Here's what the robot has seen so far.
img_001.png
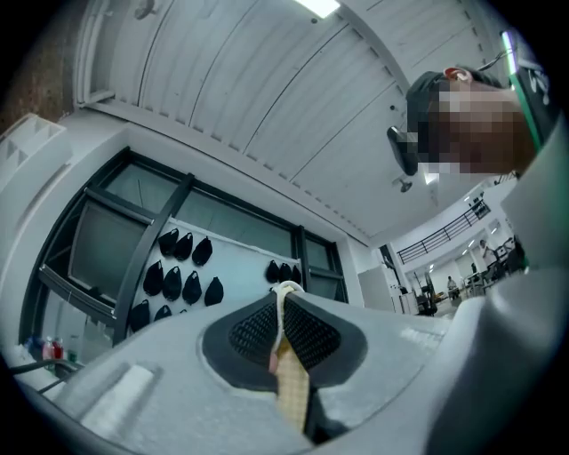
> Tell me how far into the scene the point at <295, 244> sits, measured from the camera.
Roughly 2.01 m.
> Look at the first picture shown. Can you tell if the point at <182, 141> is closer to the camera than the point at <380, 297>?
Yes.
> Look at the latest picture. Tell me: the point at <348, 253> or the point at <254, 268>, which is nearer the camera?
The point at <254, 268>.
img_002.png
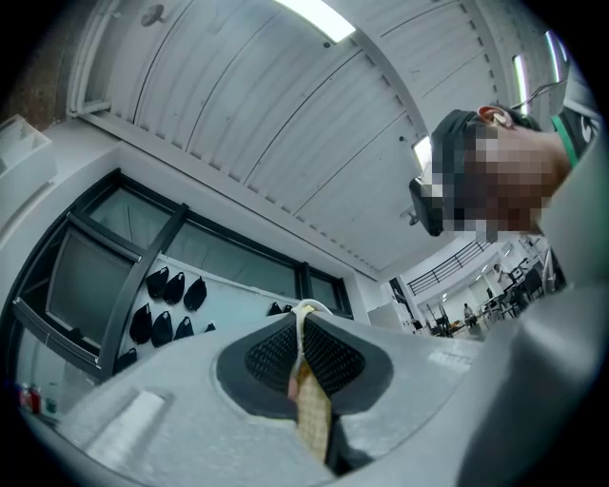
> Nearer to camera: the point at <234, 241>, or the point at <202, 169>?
The point at <202, 169>.
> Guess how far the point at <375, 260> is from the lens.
Roughly 2.88 m.
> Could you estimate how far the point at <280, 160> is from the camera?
Roughly 1.35 m.
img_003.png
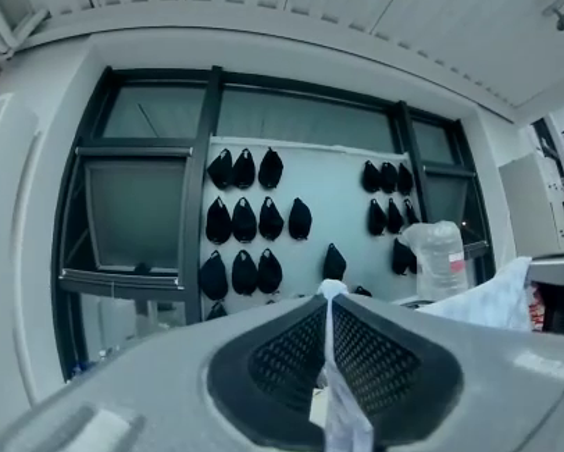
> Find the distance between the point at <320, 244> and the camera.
Roughly 1.38 m.
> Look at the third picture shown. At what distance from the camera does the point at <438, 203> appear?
Roughly 1.62 m.
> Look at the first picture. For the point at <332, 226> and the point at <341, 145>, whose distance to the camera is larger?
The point at <332, 226>.
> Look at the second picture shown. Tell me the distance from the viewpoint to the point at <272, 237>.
Roughly 1.69 m.
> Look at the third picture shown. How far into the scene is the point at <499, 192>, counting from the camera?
Roughly 1.38 m.
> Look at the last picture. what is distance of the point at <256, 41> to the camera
Roughly 1.11 m.
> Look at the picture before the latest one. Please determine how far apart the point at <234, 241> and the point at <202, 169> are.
Roughly 0.85 m.
